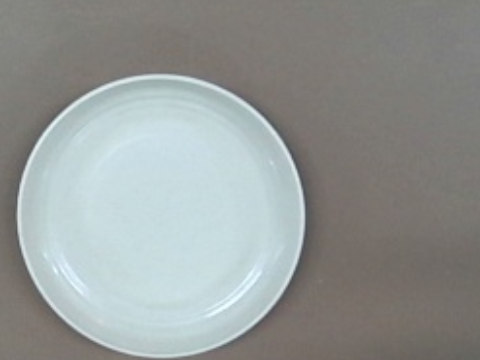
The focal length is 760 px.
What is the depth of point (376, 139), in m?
0.530
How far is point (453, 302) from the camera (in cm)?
55.8
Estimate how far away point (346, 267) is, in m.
0.552
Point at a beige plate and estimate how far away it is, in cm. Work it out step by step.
Position in the image: (162, 213)
Endpoints: (60, 114), (263, 318)
Apparent size = sqrt((263 - 60)^2 + (318 - 114)^2) = 288 px
Actual size: about 20.1 cm
Depth = focal length * actual size / apparent size = 760 * 20.1 / 288 = 53.0 cm
